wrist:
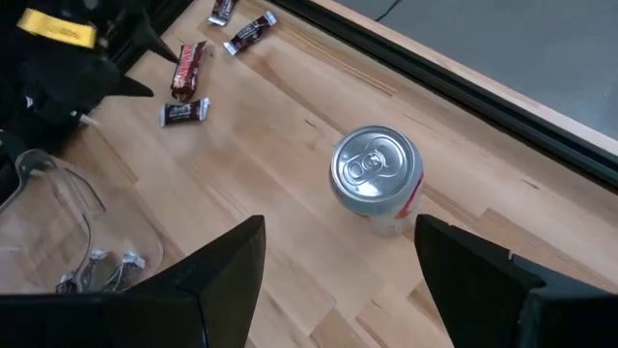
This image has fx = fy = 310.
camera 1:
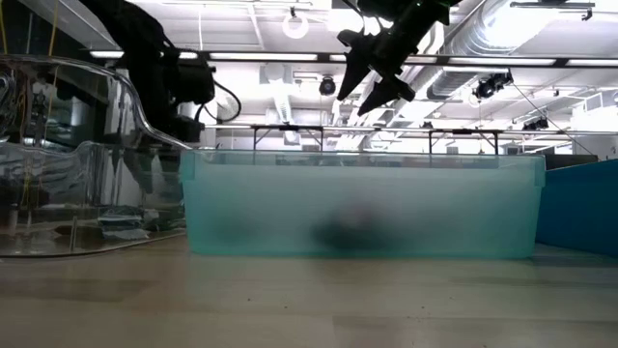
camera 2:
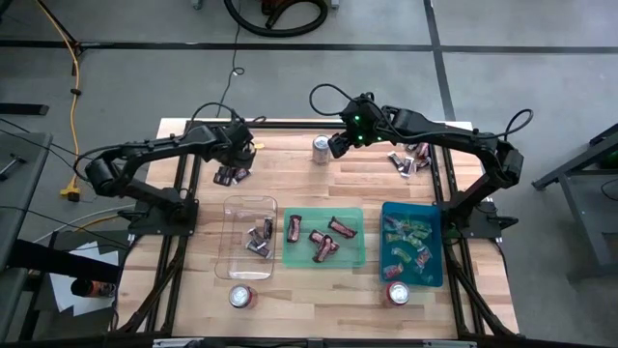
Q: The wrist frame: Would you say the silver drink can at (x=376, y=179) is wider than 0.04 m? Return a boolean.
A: True
